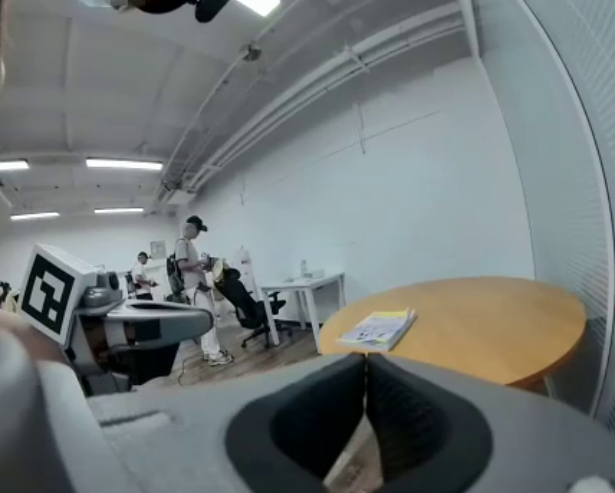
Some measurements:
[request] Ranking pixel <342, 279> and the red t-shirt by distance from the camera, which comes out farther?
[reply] No red t-shirt visible
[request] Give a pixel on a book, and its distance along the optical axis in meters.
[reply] <381, 329>, 0.64 meters
